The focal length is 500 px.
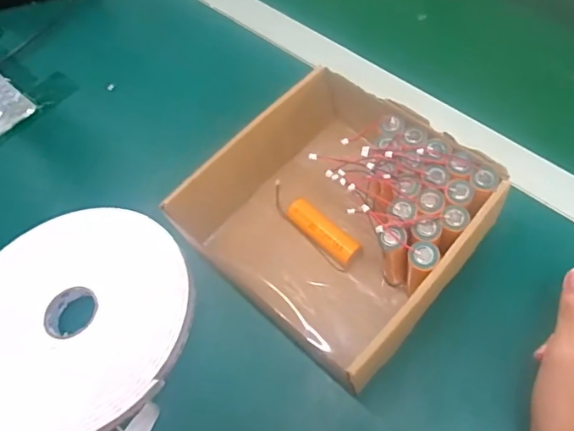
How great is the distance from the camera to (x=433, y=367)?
1.204 feet

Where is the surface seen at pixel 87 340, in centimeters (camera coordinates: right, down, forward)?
(-14.7, 9.5, 42.7)

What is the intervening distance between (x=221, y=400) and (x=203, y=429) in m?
0.022

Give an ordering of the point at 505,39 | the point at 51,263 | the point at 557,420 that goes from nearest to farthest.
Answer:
the point at 557,420
the point at 51,263
the point at 505,39

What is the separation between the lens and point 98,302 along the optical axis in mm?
438

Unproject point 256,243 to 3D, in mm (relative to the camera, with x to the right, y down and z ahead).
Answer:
(-22, 23, 446)

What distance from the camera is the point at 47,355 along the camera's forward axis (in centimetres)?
42.8

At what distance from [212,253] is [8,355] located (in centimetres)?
16.6

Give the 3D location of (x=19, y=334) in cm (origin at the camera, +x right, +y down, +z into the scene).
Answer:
(-20.1, 9.1, 44.1)

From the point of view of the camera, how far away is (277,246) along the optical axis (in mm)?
442

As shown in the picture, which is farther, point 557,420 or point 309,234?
point 309,234

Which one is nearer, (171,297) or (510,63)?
(171,297)

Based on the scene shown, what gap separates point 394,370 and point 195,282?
17.6 centimetres

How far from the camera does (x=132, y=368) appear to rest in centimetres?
40.5

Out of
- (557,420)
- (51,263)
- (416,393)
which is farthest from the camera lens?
(51,263)

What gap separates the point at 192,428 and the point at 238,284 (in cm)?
10.9

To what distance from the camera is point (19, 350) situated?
43.5 centimetres

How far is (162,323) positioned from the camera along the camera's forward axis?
0.416 m

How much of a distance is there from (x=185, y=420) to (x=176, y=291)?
9.6cm

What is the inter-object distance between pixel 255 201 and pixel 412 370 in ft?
0.662

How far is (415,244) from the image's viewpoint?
0.339 metres

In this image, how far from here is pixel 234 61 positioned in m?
0.618

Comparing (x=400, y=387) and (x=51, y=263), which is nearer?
(x=400, y=387)
